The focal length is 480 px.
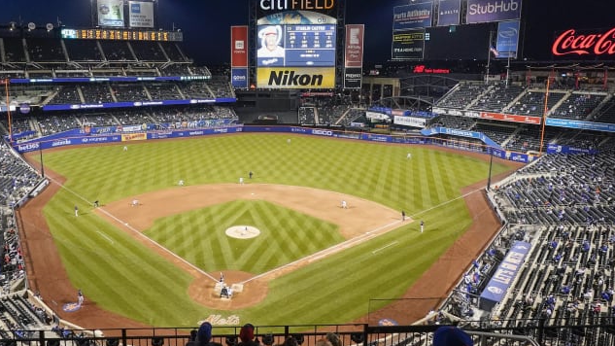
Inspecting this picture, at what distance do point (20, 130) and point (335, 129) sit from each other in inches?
1595

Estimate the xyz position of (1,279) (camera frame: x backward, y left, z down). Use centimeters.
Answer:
(-1977, 1357, 476)

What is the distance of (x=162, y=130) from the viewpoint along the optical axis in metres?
62.2

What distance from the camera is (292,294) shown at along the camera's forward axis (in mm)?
21593

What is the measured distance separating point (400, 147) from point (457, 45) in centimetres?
2002

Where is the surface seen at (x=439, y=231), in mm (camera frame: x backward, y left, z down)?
(-30216, -7657, 3450)

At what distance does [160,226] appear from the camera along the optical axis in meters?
28.8

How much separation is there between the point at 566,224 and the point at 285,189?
18.7 meters

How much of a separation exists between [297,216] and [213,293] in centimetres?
1152

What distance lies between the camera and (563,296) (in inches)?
814

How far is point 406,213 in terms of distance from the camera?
110 feet

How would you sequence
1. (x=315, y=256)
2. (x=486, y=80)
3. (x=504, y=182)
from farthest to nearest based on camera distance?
(x=486, y=80) > (x=504, y=182) > (x=315, y=256)

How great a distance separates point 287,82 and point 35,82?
3458 centimetres

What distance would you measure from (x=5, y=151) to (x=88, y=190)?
50.3 feet

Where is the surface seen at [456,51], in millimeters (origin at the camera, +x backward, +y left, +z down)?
(-68616, -19840, -16580)

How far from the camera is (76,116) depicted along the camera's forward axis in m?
62.2

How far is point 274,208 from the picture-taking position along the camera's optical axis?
33485 mm

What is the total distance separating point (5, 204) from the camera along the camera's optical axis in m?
29.7

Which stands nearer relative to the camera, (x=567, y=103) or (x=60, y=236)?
(x=60, y=236)

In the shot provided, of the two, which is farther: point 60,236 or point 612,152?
point 612,152

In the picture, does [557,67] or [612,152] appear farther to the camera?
[557,67]

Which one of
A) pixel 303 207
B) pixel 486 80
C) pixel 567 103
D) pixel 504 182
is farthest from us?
pixel 486 80

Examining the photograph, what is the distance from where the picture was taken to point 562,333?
18.1 metres
